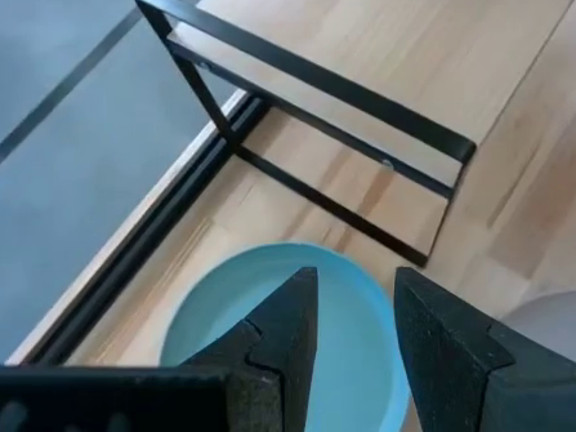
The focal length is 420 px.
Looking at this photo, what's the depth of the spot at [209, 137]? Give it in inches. 15.6 inches
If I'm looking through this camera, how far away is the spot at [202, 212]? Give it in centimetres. 38.5 centimetres
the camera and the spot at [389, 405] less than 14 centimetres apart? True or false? False
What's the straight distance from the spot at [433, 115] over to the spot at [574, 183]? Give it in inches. 7.9 inches
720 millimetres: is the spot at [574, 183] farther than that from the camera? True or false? False
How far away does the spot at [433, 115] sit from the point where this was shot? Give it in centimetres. 20.8 centimetres
